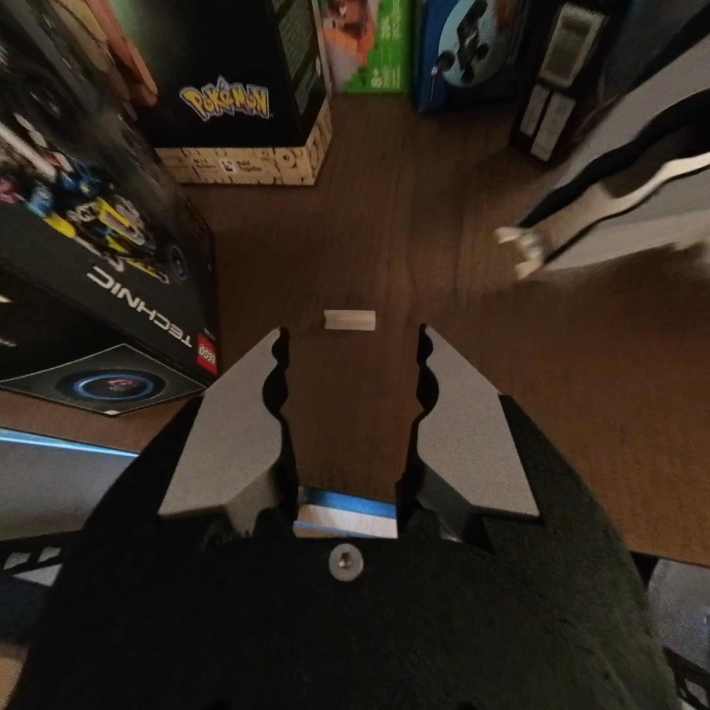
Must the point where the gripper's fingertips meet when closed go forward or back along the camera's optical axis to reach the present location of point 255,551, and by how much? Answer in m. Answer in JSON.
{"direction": "back", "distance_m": 0.101}

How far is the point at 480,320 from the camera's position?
18.1 centimetres

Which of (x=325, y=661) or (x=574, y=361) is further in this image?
(x=574, y=361)

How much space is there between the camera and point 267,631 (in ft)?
0.141

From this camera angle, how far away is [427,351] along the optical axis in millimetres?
116

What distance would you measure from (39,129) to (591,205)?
0.940 ft

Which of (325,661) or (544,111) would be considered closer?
(325,661)

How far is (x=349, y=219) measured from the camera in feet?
0.755

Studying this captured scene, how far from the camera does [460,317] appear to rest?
7.23 inches

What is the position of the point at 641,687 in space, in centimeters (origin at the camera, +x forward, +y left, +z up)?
(4.1, -3.9, -4.5)

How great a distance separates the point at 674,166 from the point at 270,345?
0.966 ft

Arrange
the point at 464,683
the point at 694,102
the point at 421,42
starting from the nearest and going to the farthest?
1. the point at 464,683
2. the point at 694,102
3. the point at 421,42

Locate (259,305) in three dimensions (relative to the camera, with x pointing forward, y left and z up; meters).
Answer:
(0.206, 0.066, 0.034)

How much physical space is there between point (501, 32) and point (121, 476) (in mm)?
352

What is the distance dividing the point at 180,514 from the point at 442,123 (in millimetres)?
334

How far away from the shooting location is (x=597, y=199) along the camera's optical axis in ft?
0.664

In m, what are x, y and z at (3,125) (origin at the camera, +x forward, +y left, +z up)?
(0.090, 0.106, 0.069)

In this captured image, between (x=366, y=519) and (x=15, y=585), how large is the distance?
25.2cm

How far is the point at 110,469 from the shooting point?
389mm

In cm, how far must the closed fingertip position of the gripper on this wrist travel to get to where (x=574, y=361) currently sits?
12.3

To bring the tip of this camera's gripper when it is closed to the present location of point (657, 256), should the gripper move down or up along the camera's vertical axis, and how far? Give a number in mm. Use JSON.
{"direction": "up", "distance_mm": 46}

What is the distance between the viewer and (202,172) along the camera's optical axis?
25.7 centimetres

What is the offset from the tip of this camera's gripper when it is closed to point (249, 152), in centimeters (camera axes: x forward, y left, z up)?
(7.9, 8.1, 14.3)

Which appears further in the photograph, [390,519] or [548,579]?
[390,519]

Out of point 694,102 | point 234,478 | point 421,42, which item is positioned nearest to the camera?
point 234,478

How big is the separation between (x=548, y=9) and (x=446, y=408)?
0.312 metres

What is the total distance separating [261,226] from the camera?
23.9cm
